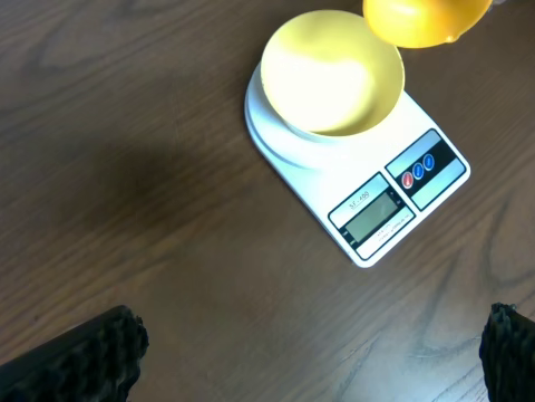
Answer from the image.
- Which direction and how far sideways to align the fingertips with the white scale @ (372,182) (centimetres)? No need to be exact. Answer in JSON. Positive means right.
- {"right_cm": 5}
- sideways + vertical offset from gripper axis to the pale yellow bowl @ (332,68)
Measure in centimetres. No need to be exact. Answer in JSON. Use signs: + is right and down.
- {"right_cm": 1, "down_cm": -3}
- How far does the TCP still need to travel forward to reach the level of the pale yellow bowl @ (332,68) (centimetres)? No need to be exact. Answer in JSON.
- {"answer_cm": 29}
